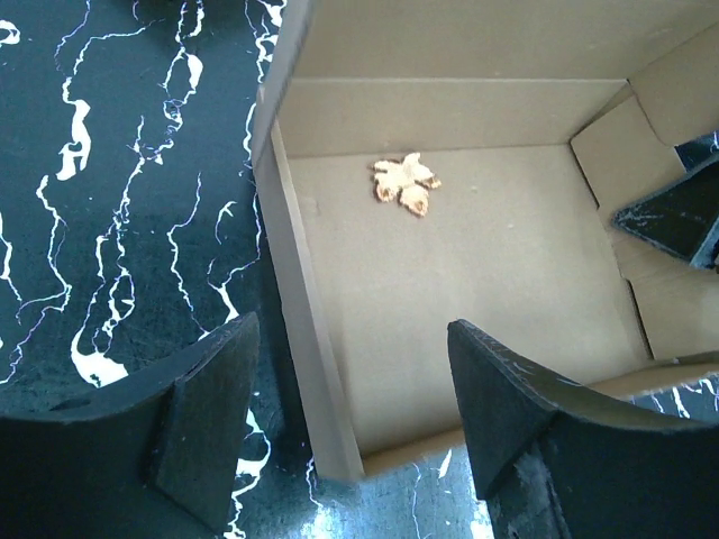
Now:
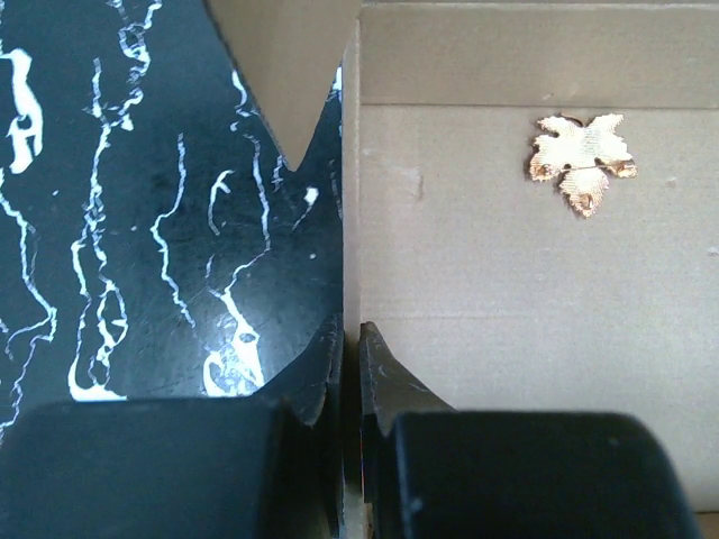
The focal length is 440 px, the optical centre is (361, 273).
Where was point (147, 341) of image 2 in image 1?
[150, 319]
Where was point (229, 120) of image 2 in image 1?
[238, 169]
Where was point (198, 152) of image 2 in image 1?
[212, 186]
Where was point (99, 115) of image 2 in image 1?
[138, 150]
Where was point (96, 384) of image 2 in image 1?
[96, 351]
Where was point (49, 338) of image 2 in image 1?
[61, 309]
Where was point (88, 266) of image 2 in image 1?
[108, 255]
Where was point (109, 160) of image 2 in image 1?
[140, 182]
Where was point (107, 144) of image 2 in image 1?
[140, 171]
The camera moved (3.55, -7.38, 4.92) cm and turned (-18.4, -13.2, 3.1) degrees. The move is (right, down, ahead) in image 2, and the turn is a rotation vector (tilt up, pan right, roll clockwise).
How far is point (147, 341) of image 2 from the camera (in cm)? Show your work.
Same point in image 1: (150, 319)
Lens distortion: small
Corrected for the turn = (150, 319) rotated by (18.4, 13.2, -3.1) degrees = (261, 186)
Shift in y = 186 - 341 = -155 px
Pixels from centre = 186 - 273 = -87 px
Depth = (focal length · move down - pixels from centre · move ahead) / shift = (440 · (-7.38) - (-87) · 4.92) / (-155) = (-3247.2 - (-428.04)) / (-155) = -2819.16 / (-155) = 18.2 cm
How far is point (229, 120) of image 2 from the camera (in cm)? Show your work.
Same point in image 1: (238, 169)
Lens distortion: small
Corrected for the turn = (238, 169) rotated by (18.4, 13.2, -3.1) degrees = (324, 14)
Shift in y = 14 - 120 = -106 px
Pixels from centre = 14 - 273 = -259 px
Depth = (focal length · move down - pixels from centre · move ahead) / shift = (440 · (-7.38) - (-259) · 4.92) / (-106) = (-3247.2 - (-1274.28)) / (-106) = -1972.92 / (-106) = 18.6 cm
